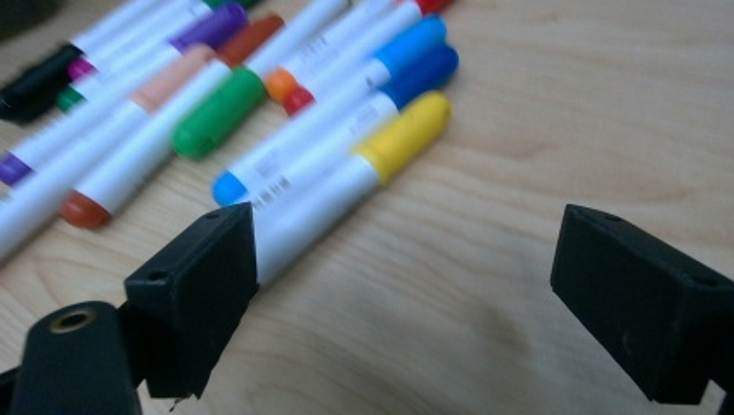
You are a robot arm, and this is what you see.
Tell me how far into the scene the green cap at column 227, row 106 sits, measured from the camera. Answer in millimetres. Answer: approx. 157 millimetres
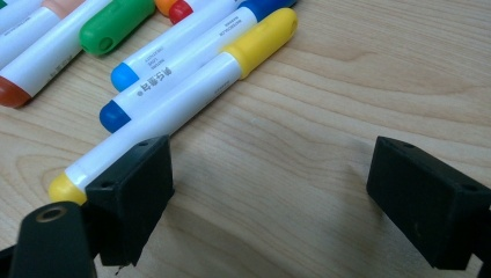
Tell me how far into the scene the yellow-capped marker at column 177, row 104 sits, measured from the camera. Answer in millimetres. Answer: approx. 106 millimetres
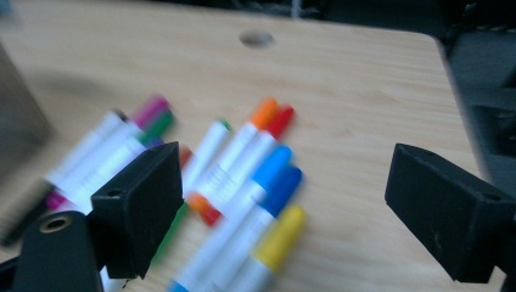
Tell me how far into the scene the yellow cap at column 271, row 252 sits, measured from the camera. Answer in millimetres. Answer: approx. 159 millimetres
